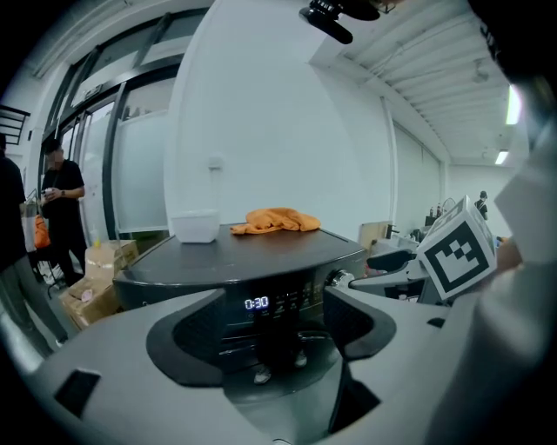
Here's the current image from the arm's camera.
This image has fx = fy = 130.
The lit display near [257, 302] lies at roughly 20.4 centimetres from the camera.
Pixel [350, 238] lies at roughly 125.3 centimetres from the camera.
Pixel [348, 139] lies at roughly 103.9 centimetres from the camera.
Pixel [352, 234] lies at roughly 124.7 centimetres from the camera.
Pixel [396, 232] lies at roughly 130.3 centimetres from the camera.
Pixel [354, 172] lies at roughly 111.9 centimetres from the camera.
